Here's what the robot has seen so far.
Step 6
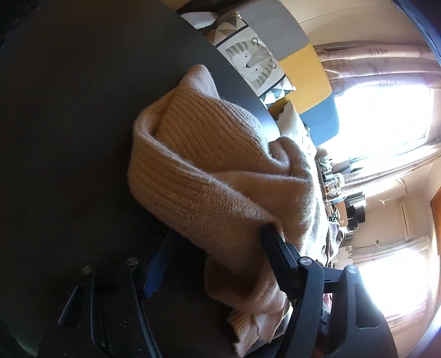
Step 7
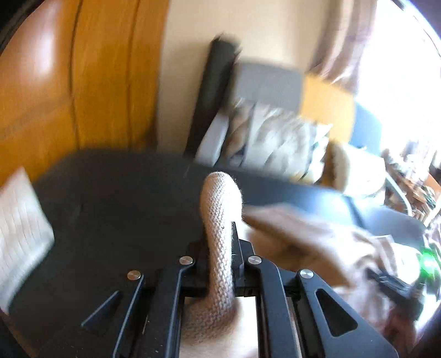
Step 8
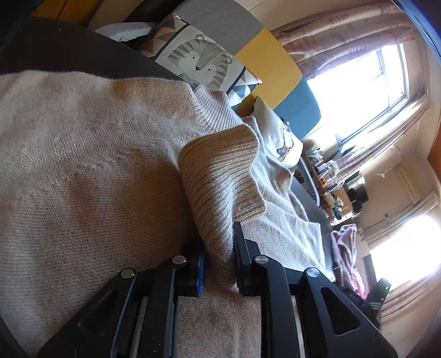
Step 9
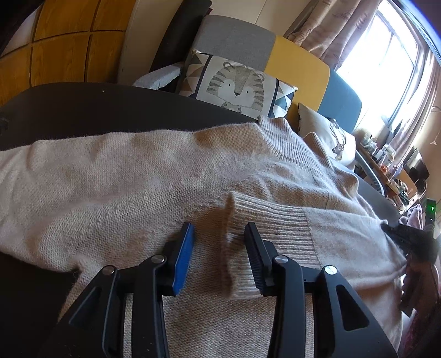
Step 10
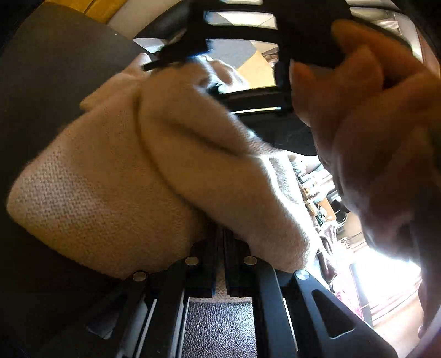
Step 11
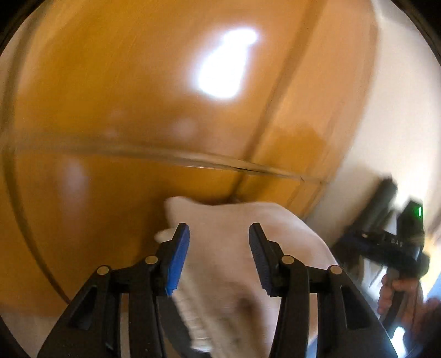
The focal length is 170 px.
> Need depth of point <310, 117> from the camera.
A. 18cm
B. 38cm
B.
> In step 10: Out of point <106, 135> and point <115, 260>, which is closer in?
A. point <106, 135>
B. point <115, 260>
B.
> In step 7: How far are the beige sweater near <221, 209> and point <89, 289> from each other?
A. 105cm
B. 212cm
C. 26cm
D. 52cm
C.
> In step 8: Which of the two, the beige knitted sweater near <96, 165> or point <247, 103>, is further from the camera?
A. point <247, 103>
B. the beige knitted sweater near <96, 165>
A.
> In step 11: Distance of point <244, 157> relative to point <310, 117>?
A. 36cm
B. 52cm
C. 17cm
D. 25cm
D.
